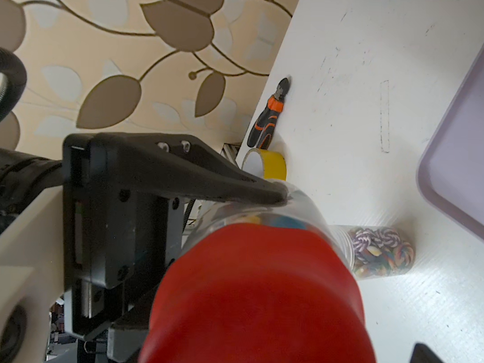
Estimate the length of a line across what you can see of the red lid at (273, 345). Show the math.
Actual span: about 5.7 cm
Opposite edges: (144, 345), (370, 345)
Apparent span = 370 - 144 = 226 px
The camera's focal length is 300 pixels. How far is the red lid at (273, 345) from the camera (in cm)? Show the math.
Depth = focal length * actual span / apparent span = 300 * 5.7 / 226 = 7.6 cm
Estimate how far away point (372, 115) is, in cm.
39.8
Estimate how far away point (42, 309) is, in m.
0.101
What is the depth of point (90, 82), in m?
0.586
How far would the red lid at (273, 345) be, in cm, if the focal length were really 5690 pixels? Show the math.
Depth = focal length * actual span / apparent span = 5690 * 5.7 / 226 = 143.5 cm
